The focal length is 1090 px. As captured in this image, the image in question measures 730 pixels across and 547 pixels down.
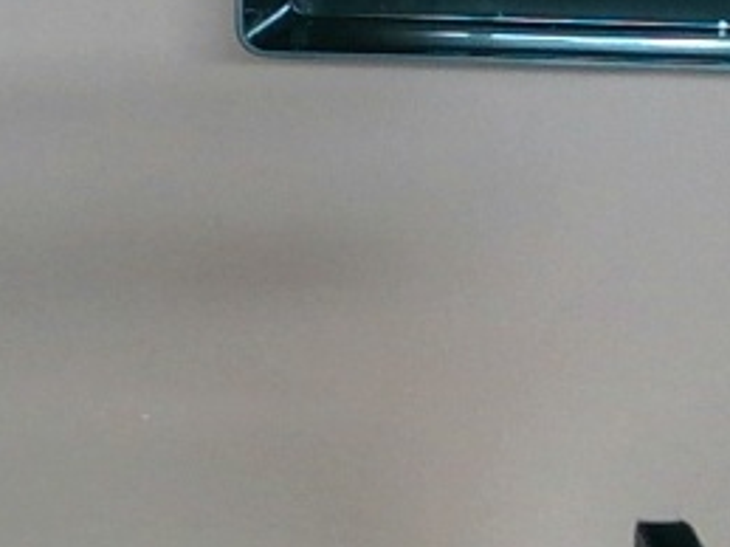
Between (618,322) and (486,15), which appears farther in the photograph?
(618,322)

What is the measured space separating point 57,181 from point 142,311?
0.310 ft

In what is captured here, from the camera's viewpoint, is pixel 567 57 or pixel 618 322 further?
pixel 618 322

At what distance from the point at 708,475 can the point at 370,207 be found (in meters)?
0.27

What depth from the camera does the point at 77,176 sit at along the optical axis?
659 millimetres

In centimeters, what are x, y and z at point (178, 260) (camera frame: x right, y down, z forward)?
(-11.3, -0.9, 66.9)

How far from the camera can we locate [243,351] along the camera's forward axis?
684mm

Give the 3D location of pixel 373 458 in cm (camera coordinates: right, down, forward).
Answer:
(0.6, 11.3, 69.8)

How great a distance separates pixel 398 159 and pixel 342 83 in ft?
0.18

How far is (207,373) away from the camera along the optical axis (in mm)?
691

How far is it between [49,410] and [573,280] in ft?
1.11

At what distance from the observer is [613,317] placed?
2.145 feet

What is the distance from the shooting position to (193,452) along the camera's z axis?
0.71 metres

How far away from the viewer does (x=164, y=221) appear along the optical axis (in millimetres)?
662

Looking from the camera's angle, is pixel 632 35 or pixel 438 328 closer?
pixel 632 35

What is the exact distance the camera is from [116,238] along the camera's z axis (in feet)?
2.19

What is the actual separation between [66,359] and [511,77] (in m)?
0.33

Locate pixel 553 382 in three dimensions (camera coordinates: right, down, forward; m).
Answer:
(0.115, 0.064, 0.671)

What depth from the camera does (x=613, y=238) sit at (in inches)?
25.15

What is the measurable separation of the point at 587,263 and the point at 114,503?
1.115 ft

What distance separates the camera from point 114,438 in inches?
27.99
